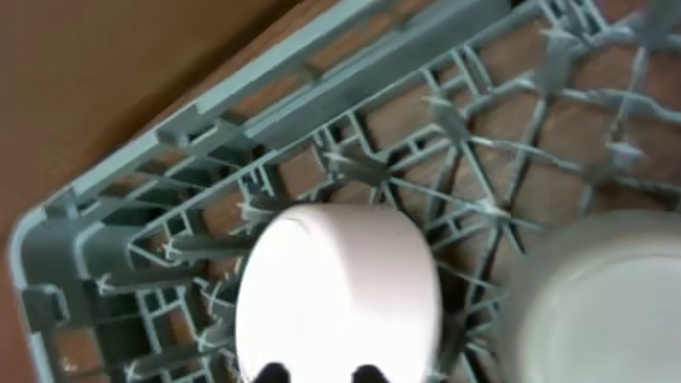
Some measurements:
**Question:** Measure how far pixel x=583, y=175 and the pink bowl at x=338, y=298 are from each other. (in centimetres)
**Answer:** Around 16.2 centimetres.

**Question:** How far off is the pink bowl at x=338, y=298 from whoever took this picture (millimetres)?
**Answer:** Around 190 millimetres.

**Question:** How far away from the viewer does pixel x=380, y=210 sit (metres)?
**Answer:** Around 0.231 metres.

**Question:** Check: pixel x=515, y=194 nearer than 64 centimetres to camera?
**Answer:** Yes.

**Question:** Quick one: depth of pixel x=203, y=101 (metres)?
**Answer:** Around 0.246 metres.

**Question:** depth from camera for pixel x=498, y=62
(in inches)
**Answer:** Around 11.2 inches.

